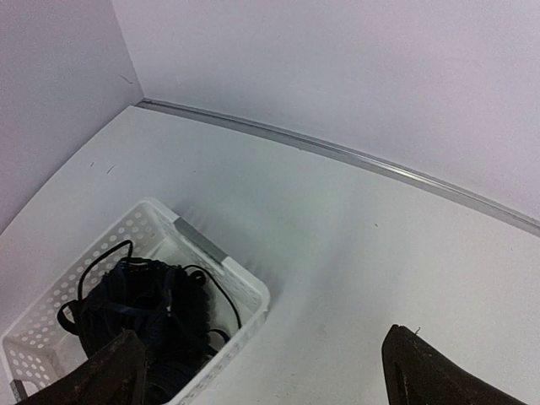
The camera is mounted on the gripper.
1. Vertical offset of the basket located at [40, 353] w.r.t. gripper axis, tool frame. No need to be exact.
Moving 221 mm down aligns it.
2. Where along the depth axis is the basket, counting from the camera? No need to be exact.
That's 278 mm.
3. sideways move needed to align with the basket? No need to be exact.
From here, 309 mm to the left.
